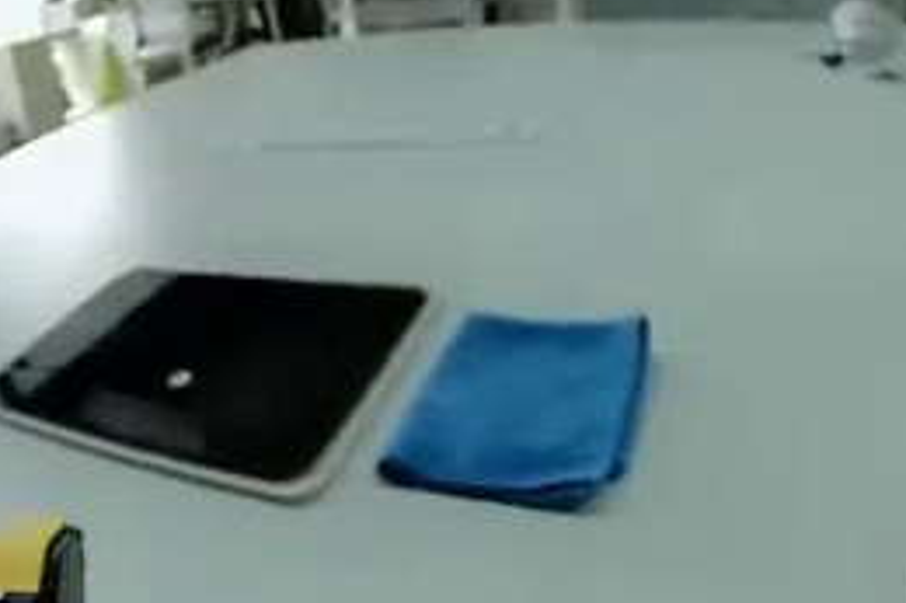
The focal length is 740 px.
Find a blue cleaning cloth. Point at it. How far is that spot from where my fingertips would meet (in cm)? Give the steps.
Where the fingertips would meet: at (535, 514), depth ~ 12.8 cm
Blue cleaning cloth: at (524, 413), depth ~ 29.1 cm
Ahead = object depth - fingertip depth = 29.1 - 12.8 = 16.3 cm
Right of the fingertips ~ 0.9 cm
Down from the fingertips ~ 2.5 cm
Distance = sqrt(ahead**2 + right**2 + down**2) = sqrt(16.3**2 + 0.9**2 + 2.5**2) = 16.5 cm
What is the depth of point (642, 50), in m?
0.930
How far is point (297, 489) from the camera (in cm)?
26.7
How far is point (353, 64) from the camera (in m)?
1.057
